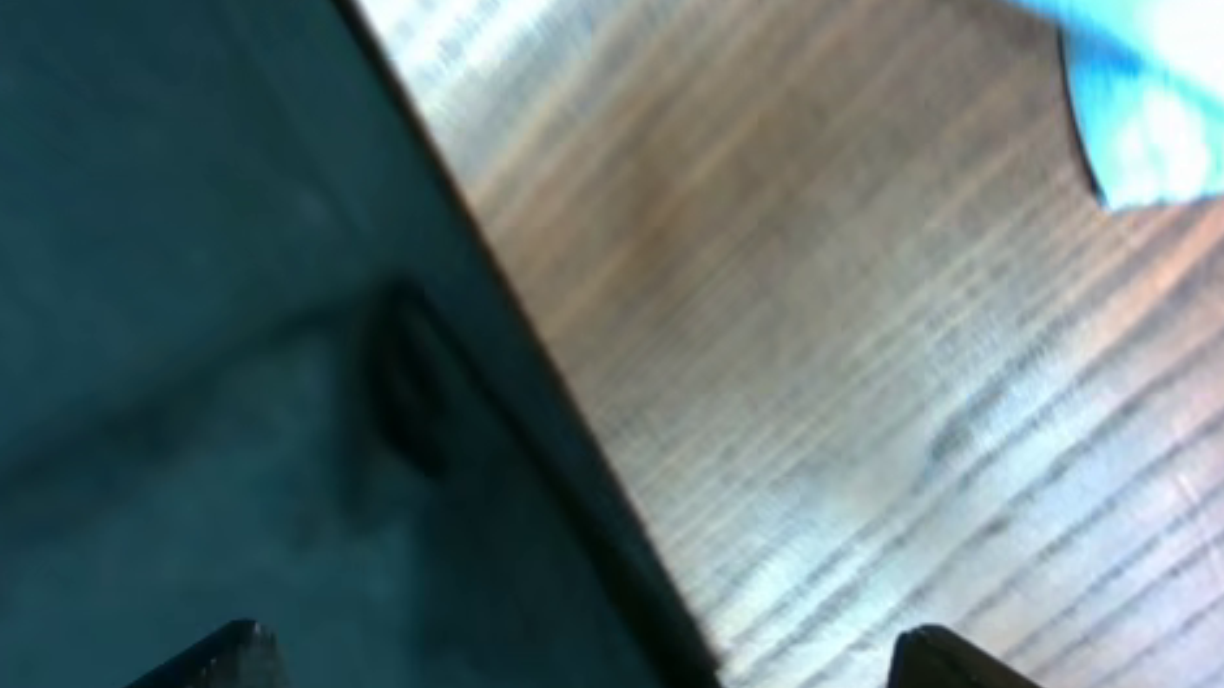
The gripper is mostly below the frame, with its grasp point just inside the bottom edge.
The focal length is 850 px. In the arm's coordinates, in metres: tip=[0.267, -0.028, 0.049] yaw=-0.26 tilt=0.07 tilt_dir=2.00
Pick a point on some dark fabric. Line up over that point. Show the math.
Dark fabric: pixel (160, 392)
Where the gripper would land: (601, 433)
Error right in the image: about -0.081 m
Error up in the image: about 0.004 m
Image right, in the arm's axes = (cos(yaw), sin(yaw)) = (cos(-0.26), sin(-0.26)) = (0.966, -0.257)
Image up, in the arm's axes = (-sin(yaw), cos(yaw)) = (0.257, 0.966)
Move = error right * image right + error up * image up = -0.081 * (0.966, -0.257) + 0.004 * (0.257, 0.966) = (-0.077, 0.025) m
Goal = tip + move = (0.267, -0.028) + (-0.077, 0.025) = (0.190, -0.003) m
Length of the move = sqrt((-0.077)^2 + 0.025^2) = 0.081 m
Lined up before moving (within 0.02 m)? 0.081 >= 0.02, so no
